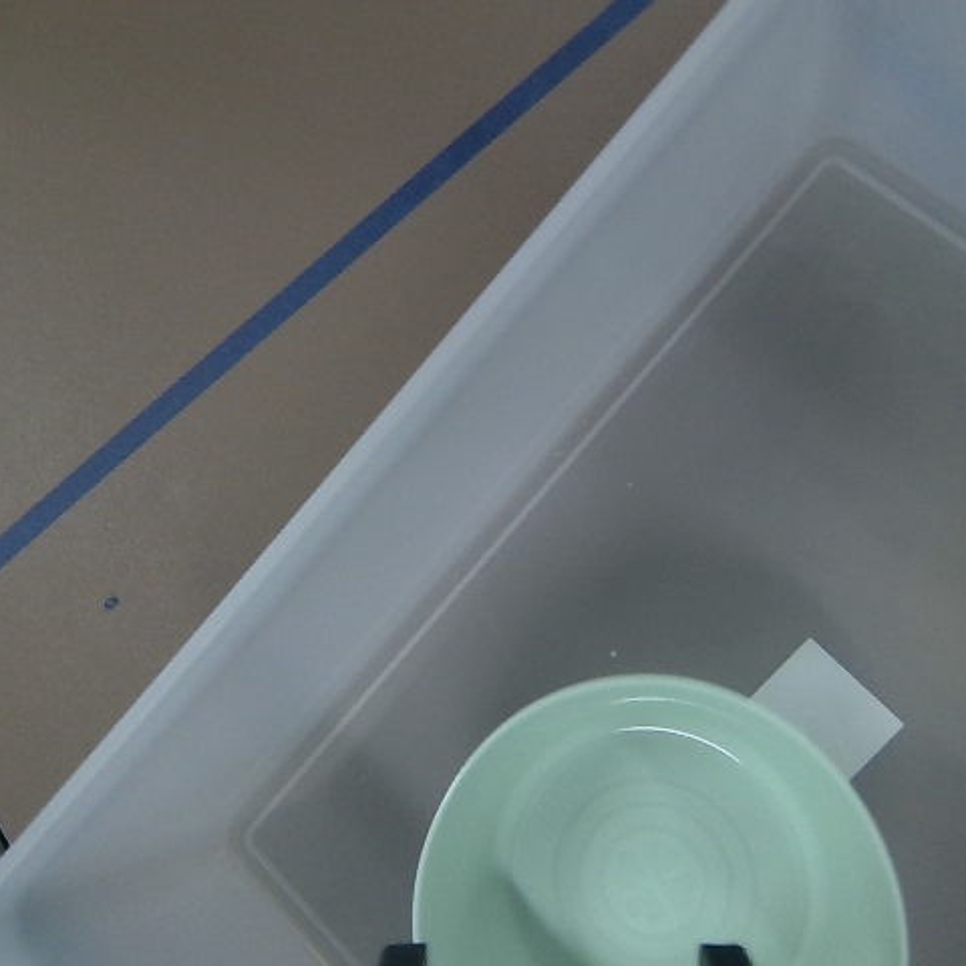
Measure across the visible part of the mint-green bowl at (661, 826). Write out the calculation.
True span ≈ 10.4 cm
Edges: (433, 820), (872, 820)
Apparent span = 872 - 433 = 439 px
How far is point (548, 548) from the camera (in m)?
0.293
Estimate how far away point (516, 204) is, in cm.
31.3
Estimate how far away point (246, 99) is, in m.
0.341
